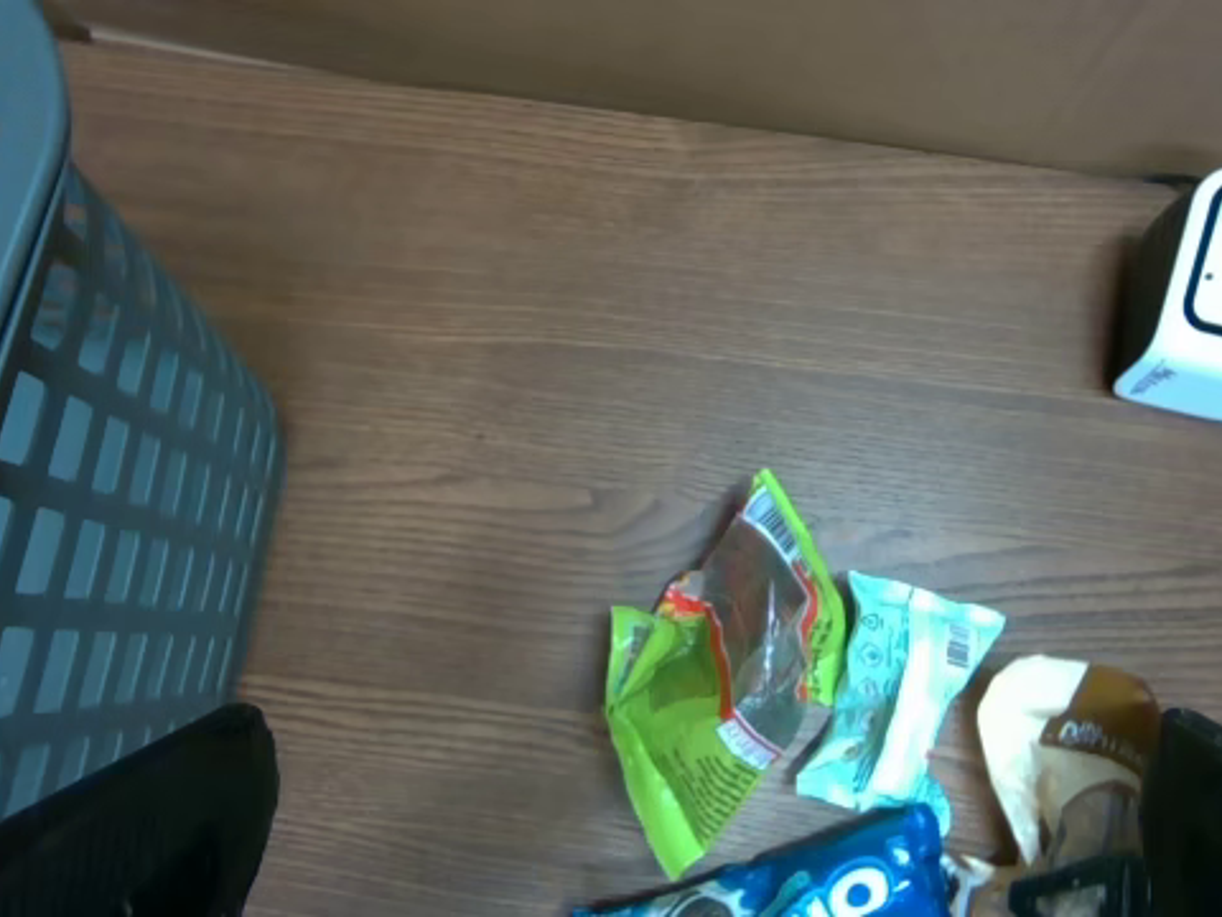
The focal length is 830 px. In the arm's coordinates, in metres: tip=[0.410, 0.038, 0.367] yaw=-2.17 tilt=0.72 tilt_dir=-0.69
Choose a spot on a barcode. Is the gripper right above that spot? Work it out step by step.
Barcode: pixel (765, 518)
Spot straight below the gripper: (644, 700)
Offset right in the picture ≈ 0.060 m
Offset up in the picture ≈ 0.092 m
Picture right, in the arm's axes = (cos(yaw), sin(yaw)) = (cos(-2.17), sin(-2.17)) = (-0.564, -0.826)
Picture up, in the arm's axes = (-sin(yaw), cos(yaw)) = (0.826, -0.564)
Move = offset right · picture right + offset up · picture up = 0.060 · (-0.564, -0.826) + 0.092 · (0.826, -0.564) = (0.042, -0.101) m
Goal = tip + move = (0.410, 0.038) + (0.042, -0.101) = (0.452, -0.063) m
Distance to move = √(0.042² + (-0.101)²) = 0.109 m
Lined up (within 0.02 m)? 0.109 ≥ 0.02, so no
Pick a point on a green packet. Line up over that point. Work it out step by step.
Green packet: pixel (726, 661)
Spot straight below the gripper: (644, 700)
Offset right in the picture ≈ 0.040 m
Offset up in the picture ≈ 0.020 m
Picture right, in the arm's axes = (cos(yaw), sin(yaw)) = (cos(-2.17), sin(-2.17)) = (-0.564, -0.826)
Picture up, in the arm's axes = (-sin(yaw), cos(yaw)) = (0.826, -0.564)
Move = offset right · picture right + offset up · picture up = 0.040 · (-0.564, -0.826) + 0.020 · (0.826, -0.564) = (-0.006, -0.044) m
Goal = tip + move = (0.410, 0.038) + (-0.006, -0.044) = (0.404, -0.006) m
Distance to move = √((-0.006)² + (-0.044)²) = 0.044 m
Already lined up (within 0.02 m)? 0.044 ≥ 0.02, so no
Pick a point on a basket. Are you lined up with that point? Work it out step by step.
Basket: pixel (80, 444)
Spot straight below the gripper: (644, 700)
Offset right in the picture ≈ -0.192 m
Offset up in the picture ≈ 0.082 m
Picture right, in the arm's axes = (cos(yaw), sin(yaw)) = (cos(-2.17), sin(-2.17)) = (-0.564, -0.826)
Picture up, in the arm's axes = (-sin(yaw), cos(yaw)) = (0.826, -0.564)
Move = offset right · picture right + offset up · picture up = -0.192 · (-0.564, -0.826) + 0.082 · (0.826, -0.564) = (0.176, 0.112) m
Goal = tip + move = (0.410, 0.038) + (0.176, 0.112) = (0.586, 0.150) m
Distance to move = √(0.176² + 0.112²) = 0.209 m
Lined up (within 0.02 m)? 0.209 ≥ 0.02, so no
